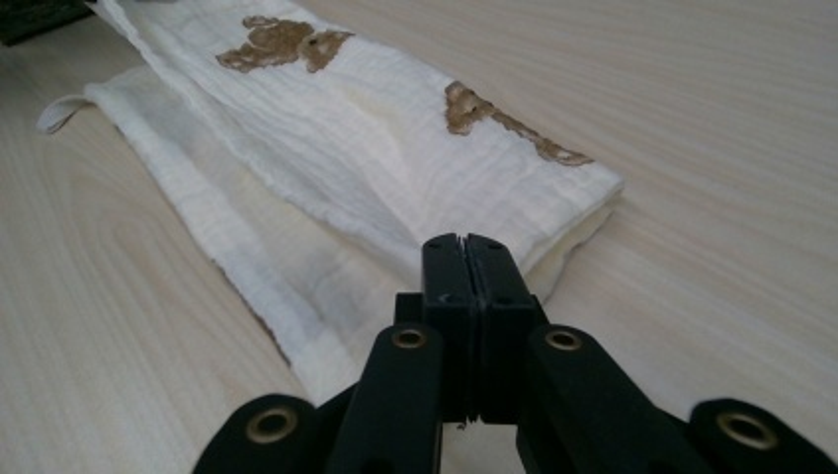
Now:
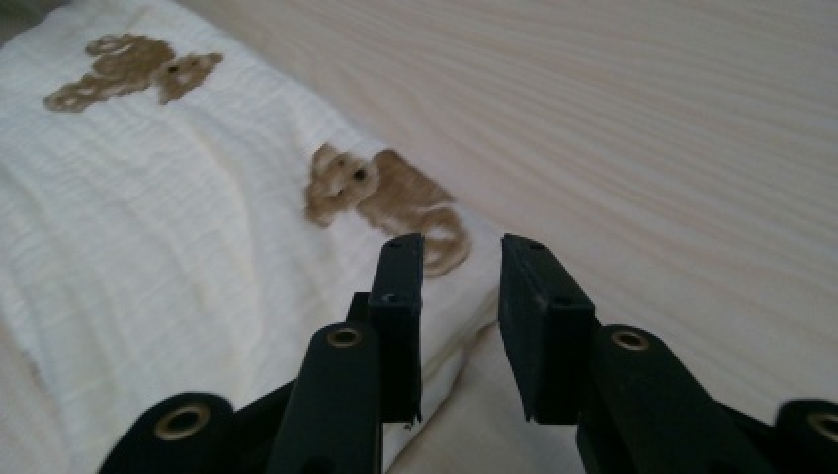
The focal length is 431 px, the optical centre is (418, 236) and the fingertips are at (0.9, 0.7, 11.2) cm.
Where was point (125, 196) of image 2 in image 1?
[300, 134]
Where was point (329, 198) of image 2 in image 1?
[465, 114]
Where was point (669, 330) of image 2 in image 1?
[724, 266]
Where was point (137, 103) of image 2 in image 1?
[291, 71]
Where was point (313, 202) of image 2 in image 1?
[452, 120]
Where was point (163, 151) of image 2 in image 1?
[321, 106]
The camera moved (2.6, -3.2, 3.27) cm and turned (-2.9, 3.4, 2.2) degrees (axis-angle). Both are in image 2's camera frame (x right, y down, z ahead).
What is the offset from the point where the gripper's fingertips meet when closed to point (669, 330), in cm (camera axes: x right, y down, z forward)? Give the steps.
In image 1: (724, 266)
Lens distortion: small
Without the rotation = (724, 266) rotated by (2.9, -3.4, -2.2) degrees = (687, 233)
Parallax in y = 233 − 330 = -97 px
Pixels from centre = 233 − 236 = -3 px
Depth = (focal length × move down − pixels from centre × move ahead) ÷ parallax = (431 × (-3.2) − (-3) × 3.27) ÷ (-97) = (-1379.2 − (-9.81)) ÷ (-97) = -1369.39 ÷ (-97) = 14.1 cm
Right of the camera = (x − centre x) × depth ÷ focal length = (669 − 418) × 14.1 ÷ 431 = 8.2 cm
Down from the camera = (y − centre y) × depth ÷ focal length = (330 − 236) × 14.1 ÷ 431 = 3.1 cm
Offset = (right, down, depth) − fingertips = (8.2, 3.1, 14.1) − (0.9, 0.7, 11.2) = (7.3, 2.4, 2.9) cm
Between the fingers? no
